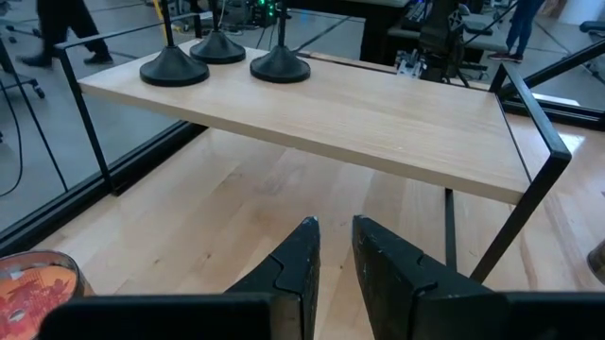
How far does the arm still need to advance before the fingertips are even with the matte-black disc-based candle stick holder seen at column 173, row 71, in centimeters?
21.9cm
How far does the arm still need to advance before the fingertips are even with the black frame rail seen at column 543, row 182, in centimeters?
8.1cm
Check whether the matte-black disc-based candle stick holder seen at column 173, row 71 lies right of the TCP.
nope
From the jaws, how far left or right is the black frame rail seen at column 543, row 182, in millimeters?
right: 139mm
